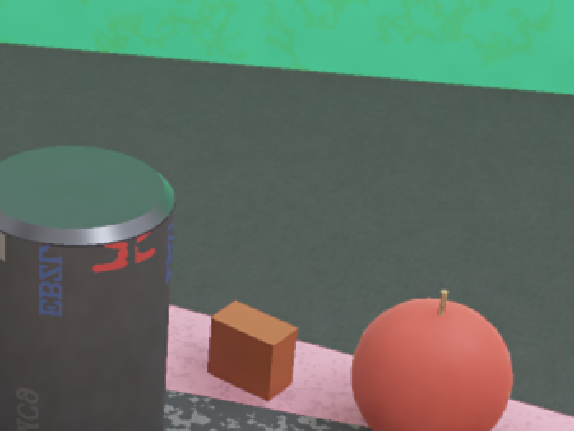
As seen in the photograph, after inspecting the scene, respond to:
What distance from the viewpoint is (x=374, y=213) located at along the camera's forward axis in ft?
7.889

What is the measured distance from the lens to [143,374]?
0.532 meters

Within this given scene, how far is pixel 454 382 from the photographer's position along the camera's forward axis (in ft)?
1.783

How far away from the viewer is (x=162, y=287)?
1.720ft

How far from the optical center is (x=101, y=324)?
0.507 m

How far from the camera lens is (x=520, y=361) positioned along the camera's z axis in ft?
6.698

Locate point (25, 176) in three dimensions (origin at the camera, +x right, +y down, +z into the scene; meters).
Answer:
(-0.096, -0.014, 0.522)

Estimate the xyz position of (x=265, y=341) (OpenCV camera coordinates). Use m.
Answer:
(-0.009, 0.052, 0.589)

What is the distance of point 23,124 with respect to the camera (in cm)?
260.1

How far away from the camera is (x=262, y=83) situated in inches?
112.45

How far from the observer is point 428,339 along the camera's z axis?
549 millimetres
